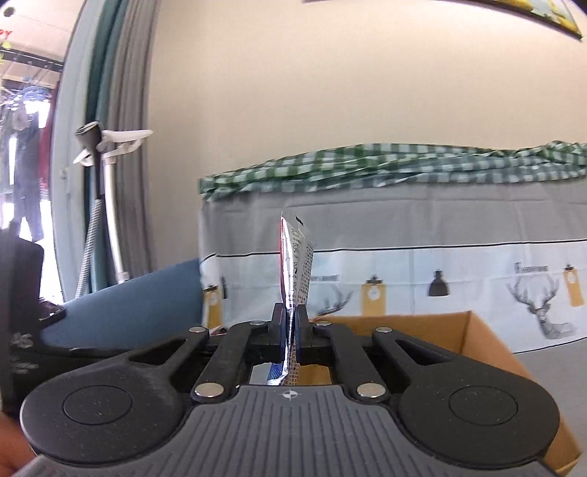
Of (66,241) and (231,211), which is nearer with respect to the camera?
(231,211)

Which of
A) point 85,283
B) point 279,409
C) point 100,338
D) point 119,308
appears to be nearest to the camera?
point 279,409

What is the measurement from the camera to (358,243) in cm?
69.5

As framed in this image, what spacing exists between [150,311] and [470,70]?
125.9 centimetres

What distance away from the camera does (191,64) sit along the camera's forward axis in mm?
952

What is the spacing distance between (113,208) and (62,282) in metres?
0.48

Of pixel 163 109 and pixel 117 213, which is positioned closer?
pixel 117 213

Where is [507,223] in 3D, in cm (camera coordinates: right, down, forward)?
(59.2, -6.4, 57.7)

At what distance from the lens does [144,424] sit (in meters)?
0.04

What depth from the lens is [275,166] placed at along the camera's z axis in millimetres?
764

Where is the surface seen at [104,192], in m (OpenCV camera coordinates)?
(-0.649, -0.189, 0.775)

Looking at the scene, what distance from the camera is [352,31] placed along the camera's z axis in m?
0.79

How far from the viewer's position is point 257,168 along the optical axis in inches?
31.19

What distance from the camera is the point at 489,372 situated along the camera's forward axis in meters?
0.05

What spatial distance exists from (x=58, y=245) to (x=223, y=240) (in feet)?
2.63

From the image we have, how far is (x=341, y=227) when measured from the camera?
28.03 inches

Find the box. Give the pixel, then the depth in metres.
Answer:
(476, 330), 0.350 metres

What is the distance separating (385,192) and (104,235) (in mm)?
937
